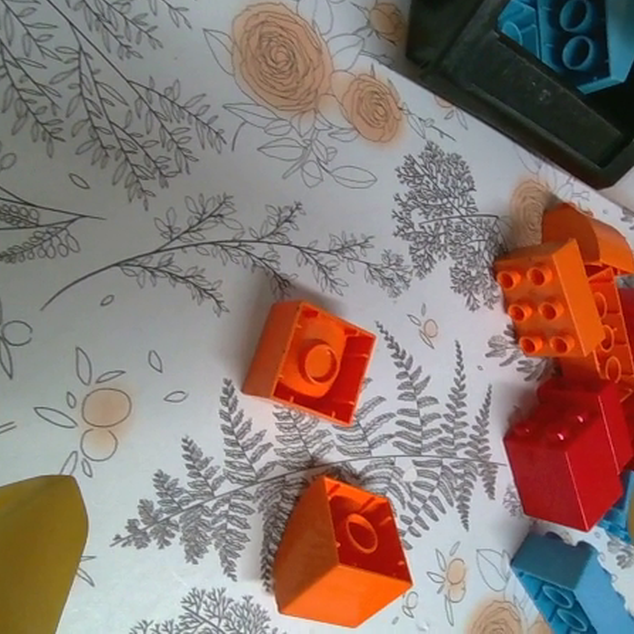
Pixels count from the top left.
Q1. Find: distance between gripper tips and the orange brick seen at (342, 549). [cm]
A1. 8.5 cm

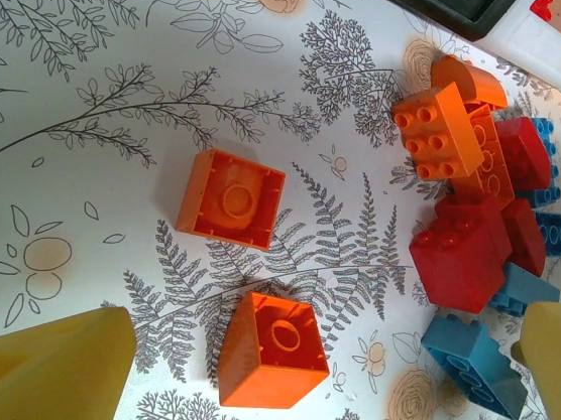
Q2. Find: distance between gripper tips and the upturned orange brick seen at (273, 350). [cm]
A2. 6.1 cm

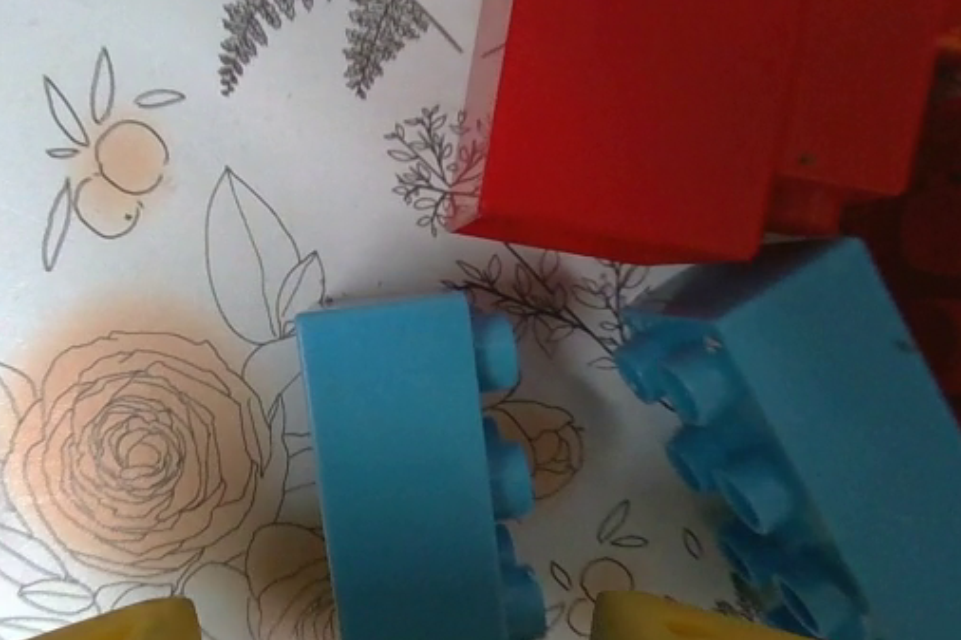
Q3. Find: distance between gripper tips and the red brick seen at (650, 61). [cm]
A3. 7.3 cm

